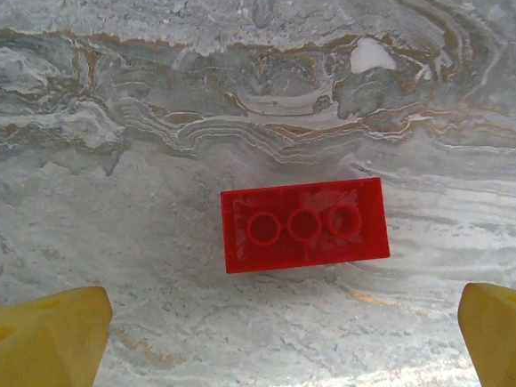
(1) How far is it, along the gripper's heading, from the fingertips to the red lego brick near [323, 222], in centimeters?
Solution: 4.9 centimeters
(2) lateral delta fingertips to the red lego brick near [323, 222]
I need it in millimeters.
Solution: right 16 millimeters
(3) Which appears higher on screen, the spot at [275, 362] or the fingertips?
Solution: the fingertips
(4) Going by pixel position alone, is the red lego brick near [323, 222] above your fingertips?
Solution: yes
